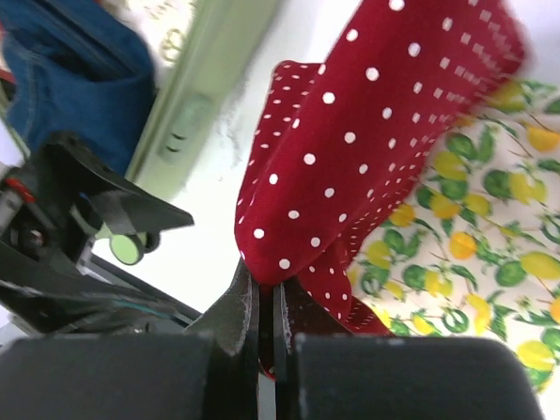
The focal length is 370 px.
Q1. Roughly how far is the spot at 409,364 from the spot at 173,142 in the actual scene? Use a full sentence.
A1. A straight line from the spot at 409,364 to the spot at 173,142 would be 34.8 centimeters long.

Q2. what depth is the spot at 430,249 at
Use a full sentence.
A2. From the viewpoint of this photo, the spot at 430,249 is 30.1 centimeters away.

Q3. Estimate the camera's range to the spot at 334,96. Use a full sentence.
A3. From the lens, the spot at 334,96 is about 11.4 centimeters away.

Q4. How much extra depth does the spot at 87,271 have over the spot at 173,142? Use a full sentence.
A4. The depth offset of the spot at 87,271 relative to the spot at 173,142 is 33.4 centimeters.

Q5. Is the spot at 92,85 in excess of 61 centimeters from the lens? Yes or no?
A5. no

Q6. The spot at 409,364 — depth? Use a full sentence.
A6. The camera sees the spot at 409,364 at a depth of 3.3 centimeters.

Q7. The spot at 531,111 — depth? Use a full sentence.
A7. From the lens, the spot at 531,111 is about 24.8 centimeters away.

